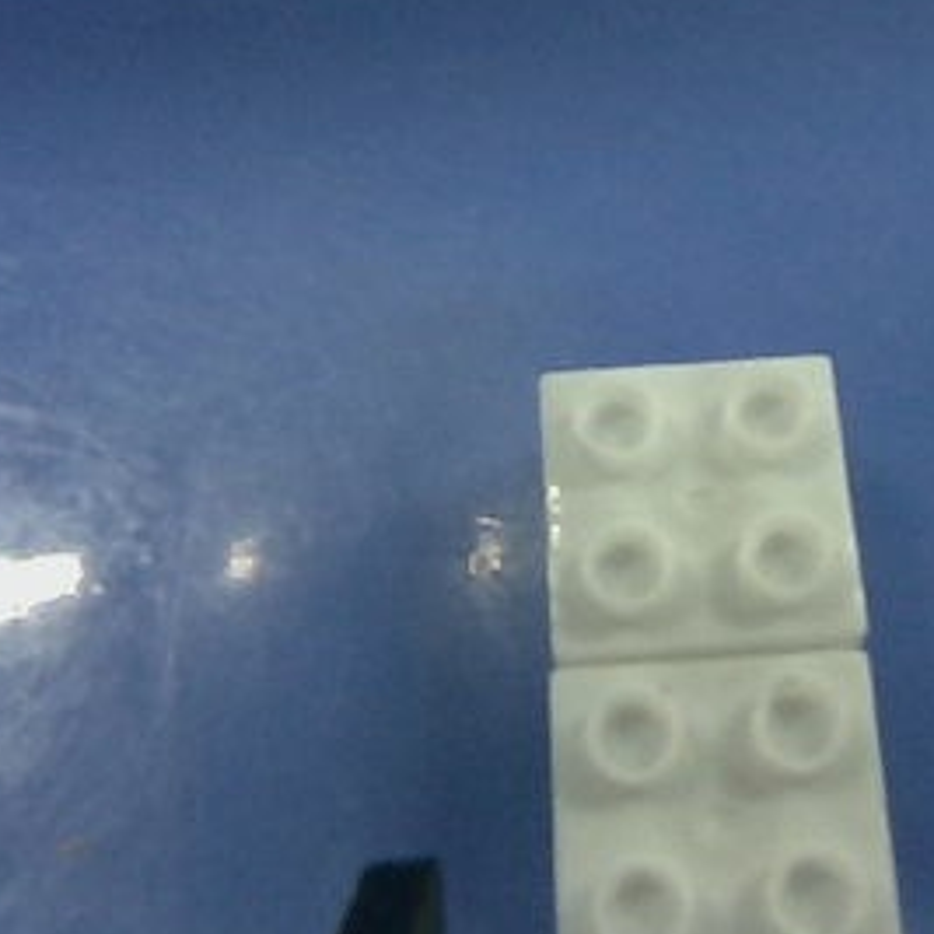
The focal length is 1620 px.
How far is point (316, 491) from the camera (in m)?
0.188
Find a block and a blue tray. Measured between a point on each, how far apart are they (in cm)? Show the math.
Block: at (722, 816), depth ≈ 15.1 cm
Blue tray: at (187, 12), depth ≈ 22.0 cm
Gap across the image ≈ 11.4 cm
Depth gap = 22.0 - 15.1 = 6.9 cm
Total distance = √(gap across the image² + depth gap²) = √(11.4² + 6.9²) = 13.3 cm
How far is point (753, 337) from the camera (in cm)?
19.9
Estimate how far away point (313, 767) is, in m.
0.174
